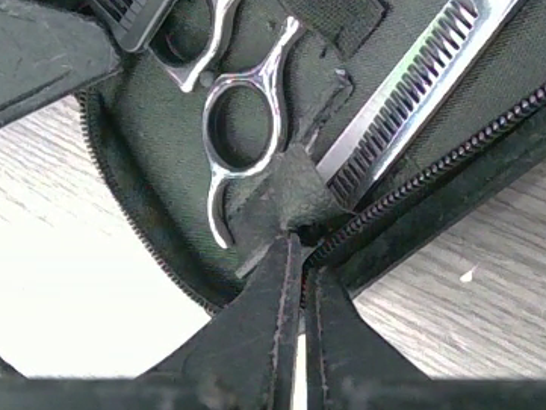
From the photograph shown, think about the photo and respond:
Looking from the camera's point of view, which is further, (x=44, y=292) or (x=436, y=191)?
(x=44, y=292)

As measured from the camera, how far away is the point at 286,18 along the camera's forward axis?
0.500 ft

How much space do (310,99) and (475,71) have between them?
0.040 meters

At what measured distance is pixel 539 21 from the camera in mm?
123

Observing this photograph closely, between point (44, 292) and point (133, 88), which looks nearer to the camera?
point (133, 88)

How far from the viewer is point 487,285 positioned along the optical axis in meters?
0.146

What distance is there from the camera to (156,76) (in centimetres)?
17.8

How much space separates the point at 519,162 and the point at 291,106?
56 mm

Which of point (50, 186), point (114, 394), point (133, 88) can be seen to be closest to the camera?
point (114, 394)

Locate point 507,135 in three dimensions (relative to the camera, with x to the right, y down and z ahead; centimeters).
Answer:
(4.8, -1.4, 13.0)

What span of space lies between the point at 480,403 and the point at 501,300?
0.120 m

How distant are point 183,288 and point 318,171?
0.055 meters

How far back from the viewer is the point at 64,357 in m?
0.248

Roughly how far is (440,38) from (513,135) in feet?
0.082

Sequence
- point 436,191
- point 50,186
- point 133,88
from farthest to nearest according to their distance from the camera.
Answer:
point 50,186
point 133,88
point 436,191

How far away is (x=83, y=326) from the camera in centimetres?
23.7

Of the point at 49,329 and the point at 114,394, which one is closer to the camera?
the point at 114,394

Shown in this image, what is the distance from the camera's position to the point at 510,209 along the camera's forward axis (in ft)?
0.456

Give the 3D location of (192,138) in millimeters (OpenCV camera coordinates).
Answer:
(-21, -18, 176)

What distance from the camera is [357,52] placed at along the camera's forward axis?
0.145 m

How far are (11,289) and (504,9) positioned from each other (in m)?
0.209

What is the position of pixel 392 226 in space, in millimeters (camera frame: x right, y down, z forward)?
(27, 5, 146)

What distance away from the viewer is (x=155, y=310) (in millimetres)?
213
